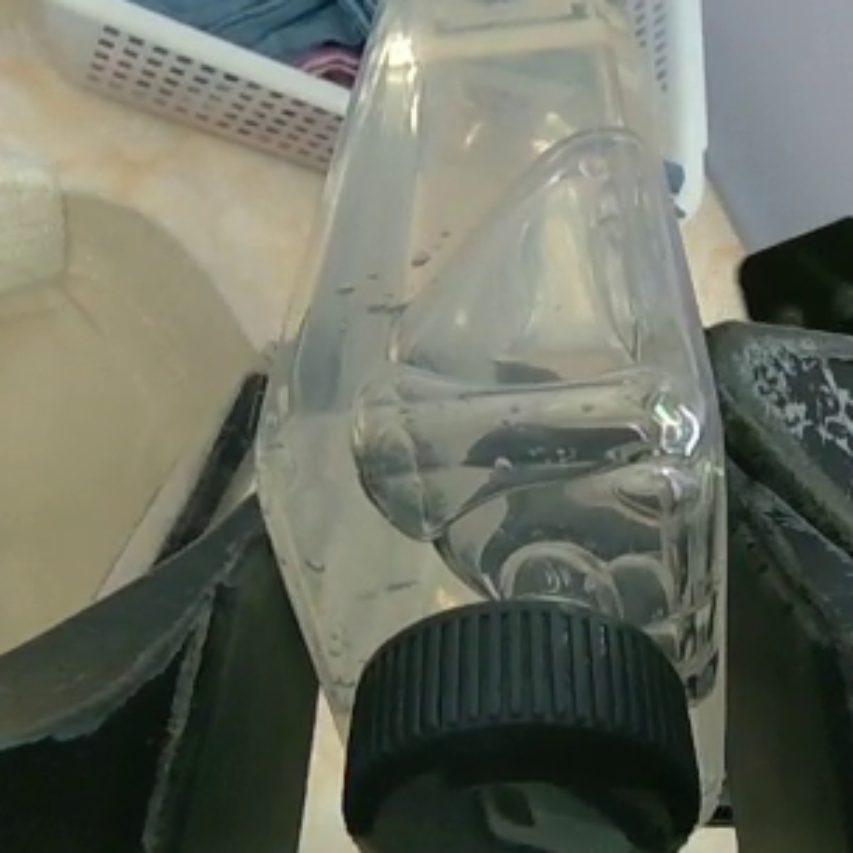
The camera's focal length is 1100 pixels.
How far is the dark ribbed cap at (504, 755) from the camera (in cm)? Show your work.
True span ≈ 3.3 cm
Edges: (348, 755), (694, 755)
Span in the image = 694 - 348 = 346 px
Depth = focal length · true span / span in the image = 1100 · 3.3 / 346 = 10.5 cm
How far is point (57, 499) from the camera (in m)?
0.32
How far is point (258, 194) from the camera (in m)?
0.55
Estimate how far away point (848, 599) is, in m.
0.10
